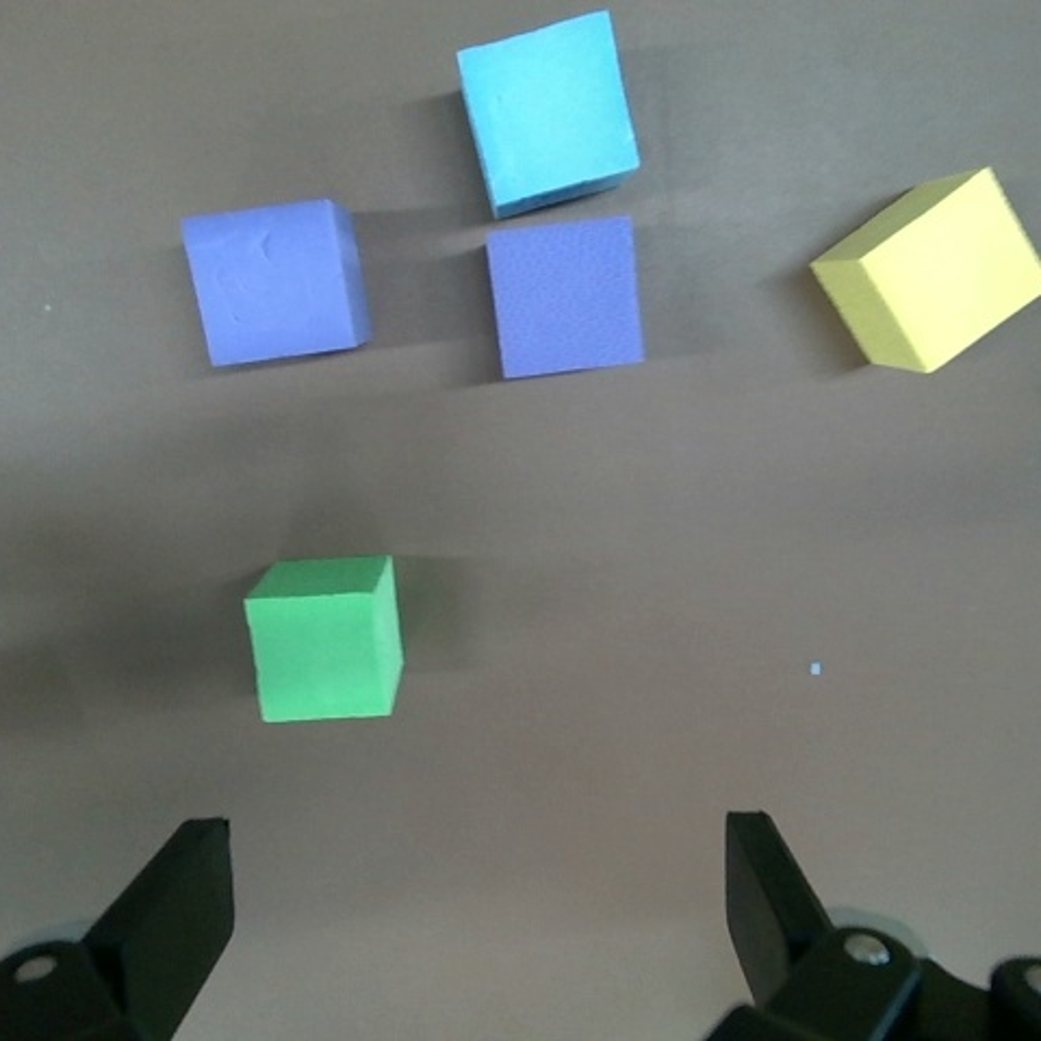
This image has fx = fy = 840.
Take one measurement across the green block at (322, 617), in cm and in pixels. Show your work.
Real size ≈ 7.9 cm
Edges: (319, 559), (329, 717)
Apparent size = √((329 − 319)² + (717 − 559)²) = 158 px
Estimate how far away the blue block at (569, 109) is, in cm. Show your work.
Real size ≈ 6.2 cm
Edges: (473, 134), (624, 96)
Apparent size = √((624 − 473)² + (134 − 96)²) = 156 px
Distance = focal length × real size / apparent size = 840 × 6.2 / 156 = 33.4 cm
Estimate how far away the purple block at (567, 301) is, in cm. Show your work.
Real size ≈ 6.0 cm
Edges: (558, 223), (576, 370)
Apparent size = √((576 − 558)² + (370 − 223)²) = 148 px
Distance = focal length × real size / apparent size = 840 × 6.0 / 148 = 34.1 cm
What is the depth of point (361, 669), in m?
0.39
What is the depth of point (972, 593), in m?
0.45
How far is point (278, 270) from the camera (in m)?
0.34
